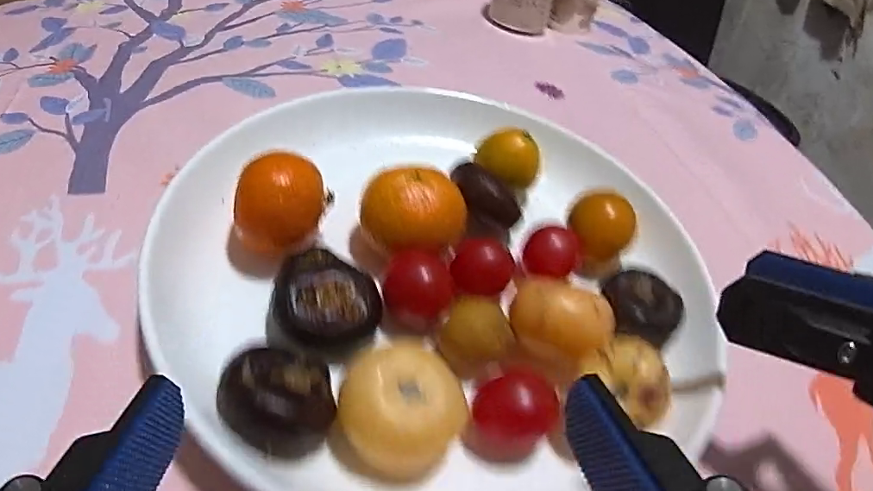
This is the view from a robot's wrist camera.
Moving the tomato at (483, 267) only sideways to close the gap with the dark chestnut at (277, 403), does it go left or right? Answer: left
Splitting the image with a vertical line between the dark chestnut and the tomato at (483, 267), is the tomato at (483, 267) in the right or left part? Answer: right
